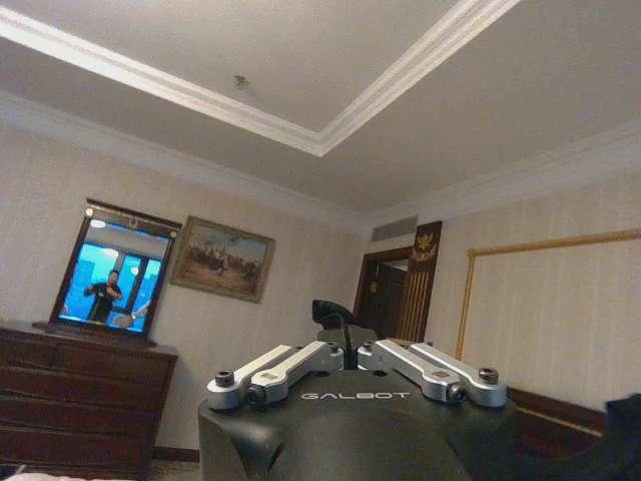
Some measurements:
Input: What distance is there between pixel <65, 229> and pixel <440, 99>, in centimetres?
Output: 281.4 centimetres.
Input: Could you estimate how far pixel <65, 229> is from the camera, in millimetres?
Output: 3000 millimetres.
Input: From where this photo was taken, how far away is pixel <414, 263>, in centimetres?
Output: 313.0 centimetres.
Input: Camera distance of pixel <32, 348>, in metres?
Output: 2.459 metres.
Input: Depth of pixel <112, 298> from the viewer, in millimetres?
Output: 3055 millimetres.
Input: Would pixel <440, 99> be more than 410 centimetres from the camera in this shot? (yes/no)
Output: No.
